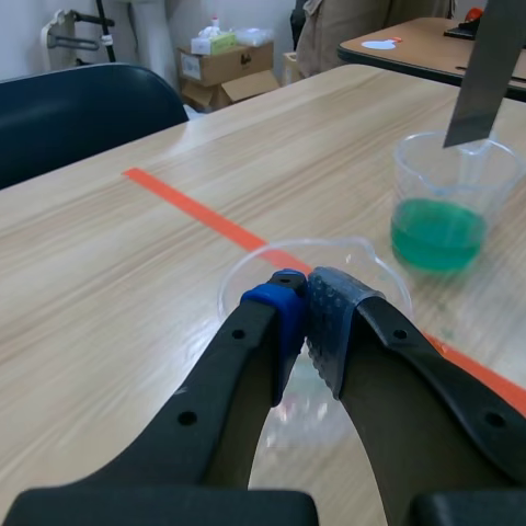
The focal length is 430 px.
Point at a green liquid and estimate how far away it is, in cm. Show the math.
Location: (436, 235)
Edge pixels: (391, 230), (483, 242)
Apparent size = √((483 − 391)² + (242 − 230)²) = 93 px
Actual size ≈ 7.1 cm
Distance from the camera = focal length × actual size ÷ apparent size = 430 × 7.1 ÷ 93 = 32.8 cm
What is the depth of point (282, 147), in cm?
53.5
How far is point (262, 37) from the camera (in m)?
2.175
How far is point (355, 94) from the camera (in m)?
0.677
